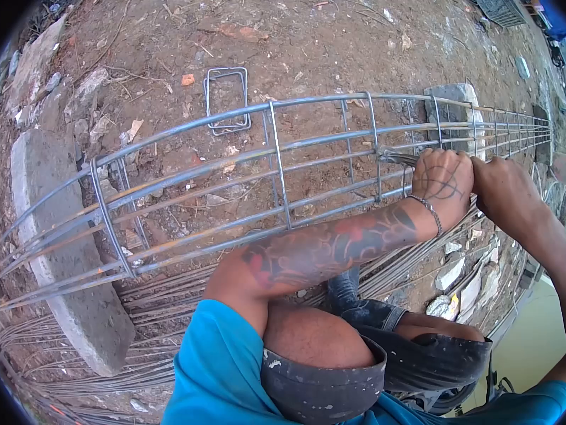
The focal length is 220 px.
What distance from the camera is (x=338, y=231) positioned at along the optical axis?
19.9 cm

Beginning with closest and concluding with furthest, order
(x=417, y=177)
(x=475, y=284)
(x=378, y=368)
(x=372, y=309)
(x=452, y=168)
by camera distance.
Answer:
(x=378, y=368)
(x=452, y=168)
(x=417, y=177)
(x=372, y=309)
(x=475, y=284)

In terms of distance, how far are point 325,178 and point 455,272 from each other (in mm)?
785

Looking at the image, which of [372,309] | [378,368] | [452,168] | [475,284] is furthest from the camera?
[475,284]

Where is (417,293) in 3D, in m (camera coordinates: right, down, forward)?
(0.580, 0.351, 0.767)

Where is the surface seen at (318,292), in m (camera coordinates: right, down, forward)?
(0.101, 0.230, 0.591)

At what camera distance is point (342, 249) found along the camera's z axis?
0.19 meters

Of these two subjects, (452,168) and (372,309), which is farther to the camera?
(372,309)

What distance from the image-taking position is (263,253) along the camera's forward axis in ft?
0.66

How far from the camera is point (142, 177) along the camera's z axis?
44.9cm

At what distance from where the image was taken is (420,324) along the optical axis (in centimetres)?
32.3

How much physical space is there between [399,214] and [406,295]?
0.76m

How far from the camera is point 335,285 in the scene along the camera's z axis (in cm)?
51.7

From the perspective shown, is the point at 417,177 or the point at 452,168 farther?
the point at 417,177

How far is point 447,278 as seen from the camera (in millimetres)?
731

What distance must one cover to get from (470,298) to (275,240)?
1297 mm

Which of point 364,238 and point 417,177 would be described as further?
point 417,177

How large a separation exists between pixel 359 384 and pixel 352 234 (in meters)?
0.13

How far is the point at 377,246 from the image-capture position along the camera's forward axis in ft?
0.62

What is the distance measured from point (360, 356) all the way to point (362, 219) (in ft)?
0.41

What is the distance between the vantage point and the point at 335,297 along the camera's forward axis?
1.653 feet

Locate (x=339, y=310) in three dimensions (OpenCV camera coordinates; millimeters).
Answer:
(136, 241, 484)

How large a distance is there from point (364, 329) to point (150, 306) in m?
0.58
